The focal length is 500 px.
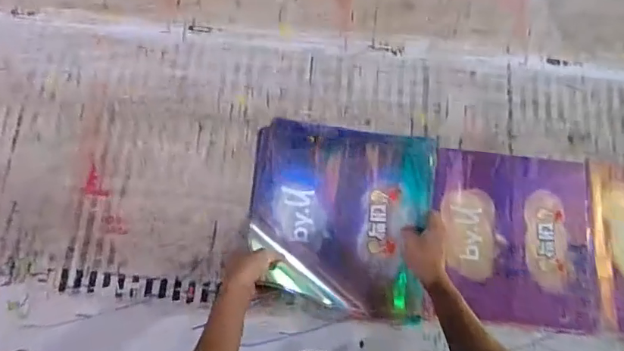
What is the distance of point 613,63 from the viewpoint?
102.4 centimetres

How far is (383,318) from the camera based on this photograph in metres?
0.838

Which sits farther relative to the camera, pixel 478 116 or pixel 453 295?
pixel 478 116

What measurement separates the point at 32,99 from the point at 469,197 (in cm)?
83.7

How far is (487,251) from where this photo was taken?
2.978 feet

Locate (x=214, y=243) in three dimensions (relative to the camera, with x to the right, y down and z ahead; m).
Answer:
(-0.172, 0.121, 0.884)

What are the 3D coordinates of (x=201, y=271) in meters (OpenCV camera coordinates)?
(-0.191, 0.166, 0.868)

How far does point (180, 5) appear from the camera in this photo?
39.03 inches

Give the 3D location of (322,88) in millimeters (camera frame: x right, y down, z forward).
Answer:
(20, -167, 964)

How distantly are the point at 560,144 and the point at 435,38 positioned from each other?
320mm

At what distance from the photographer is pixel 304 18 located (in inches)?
39.67

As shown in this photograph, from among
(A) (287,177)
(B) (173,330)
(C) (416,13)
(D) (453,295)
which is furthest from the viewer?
(C) (416,13)

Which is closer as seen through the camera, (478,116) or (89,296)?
(89,296)

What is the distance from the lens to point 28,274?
867 millimetres

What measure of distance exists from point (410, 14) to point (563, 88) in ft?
1.121

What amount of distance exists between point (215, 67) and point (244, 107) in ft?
0.323

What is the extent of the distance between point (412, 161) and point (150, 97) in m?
0.506

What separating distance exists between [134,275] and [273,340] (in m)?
0.263

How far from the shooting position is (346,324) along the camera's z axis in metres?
0.850

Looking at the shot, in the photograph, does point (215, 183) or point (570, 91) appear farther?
point (570, 91)

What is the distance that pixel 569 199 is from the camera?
93.7 centimetres

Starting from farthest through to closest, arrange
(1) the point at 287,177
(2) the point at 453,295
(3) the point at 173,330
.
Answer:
(1) the point at 287,177 → (3) the point at 173,330 → (2) the point at 453,295

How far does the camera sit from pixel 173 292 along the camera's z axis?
85.5cm
